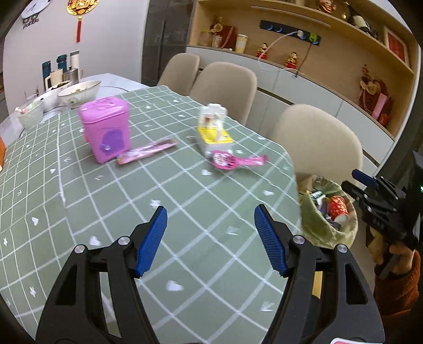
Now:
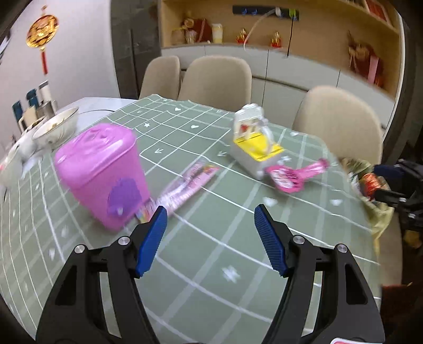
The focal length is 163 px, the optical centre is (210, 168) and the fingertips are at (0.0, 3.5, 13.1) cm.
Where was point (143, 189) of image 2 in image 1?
[126, 142]
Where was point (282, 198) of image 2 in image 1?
[218, 174]
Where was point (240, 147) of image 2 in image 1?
[200, 132]
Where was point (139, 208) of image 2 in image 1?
[120, 153]
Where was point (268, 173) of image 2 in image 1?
[212, 154]
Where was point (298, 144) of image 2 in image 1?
[259, 145]
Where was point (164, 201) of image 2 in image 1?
[135, 151]
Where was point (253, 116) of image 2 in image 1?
[216, 113]
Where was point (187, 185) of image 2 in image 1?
[154, 146]
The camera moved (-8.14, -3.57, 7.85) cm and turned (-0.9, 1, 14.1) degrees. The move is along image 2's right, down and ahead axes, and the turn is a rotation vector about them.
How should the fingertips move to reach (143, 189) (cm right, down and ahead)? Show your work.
Match in image 1: (126, 142)
Lens distortion: too large to triangulate
Depth by eye ≈ 16.3 cm
Right of the camera ≈ -7.2 cm
Down from the camera ≈ 2.3 cm
Offset = (right, down, depth) - fingertips = (-7.2, 2.3, 16.3) - (0.0, 3.5, 13.1) = (-7.2, -1.2, 3.2) cm
Would closing now pinch that exact spot? no
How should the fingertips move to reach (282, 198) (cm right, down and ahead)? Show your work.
Match in image 1: (218, 174)
Lens distortion: too large to triangulate
Depth by eye ≈ 18.6 cm
Right of the camera ≈ 9.0 cm
Down from the camera ≈ 3.7 cm
Offset = (right, down, depth) - fingertips = (9.0, 3.7, 18.6) - (0.0, 3.5, 13.1) = (9.0, 0.2, 5.5) cm
Would closing now pinch that exact spot? no
